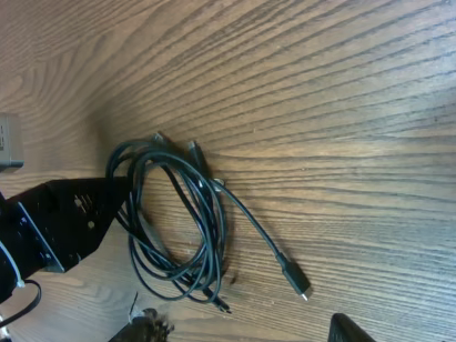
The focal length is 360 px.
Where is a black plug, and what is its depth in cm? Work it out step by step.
Pixel: (293, 272)
Edges: (279, 253), (309, 295)
Size in pixels = √((309 − 279)² + (295 − 253)²) = 52 px
Real size ≈ 4.1 cm
Distance from the camera = focal length × real size / size in pixels = 360 × 4.1 / 52 = 28.4 cm
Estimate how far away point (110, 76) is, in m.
0.34
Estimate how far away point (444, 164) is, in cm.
20.1
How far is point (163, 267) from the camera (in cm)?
37.7
